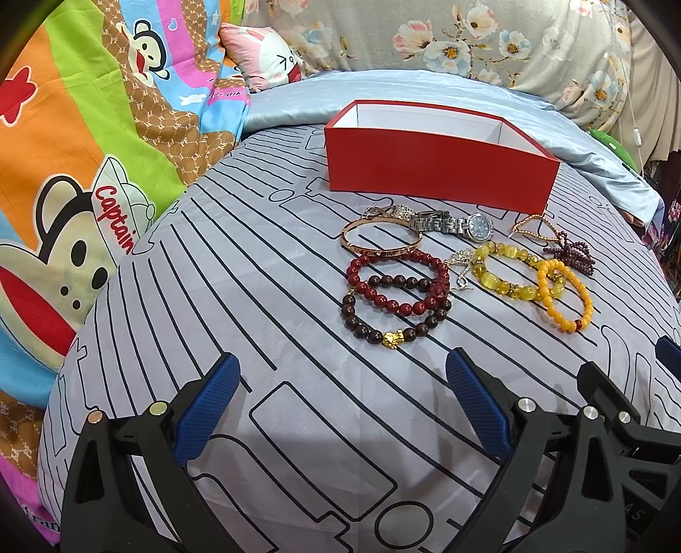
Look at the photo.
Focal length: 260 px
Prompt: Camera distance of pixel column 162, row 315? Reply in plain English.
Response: The photo places pixel column 162, row 315 at a depth of 158 millimeters.

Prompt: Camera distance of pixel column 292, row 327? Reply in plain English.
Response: The photo places pixel column 292, row 327 at a depth of 150 millimeters.

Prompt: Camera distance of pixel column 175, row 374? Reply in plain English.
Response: The photo places pixel column 175, row 374 at a depth of 128 millimeters.

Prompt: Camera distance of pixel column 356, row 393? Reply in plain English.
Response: The photo places pixel column 356, row 393 at a depth of 121 millimeters.

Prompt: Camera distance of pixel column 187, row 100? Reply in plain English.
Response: The photo places pixel column 187, row 100 at a depth of 388 millimeters.

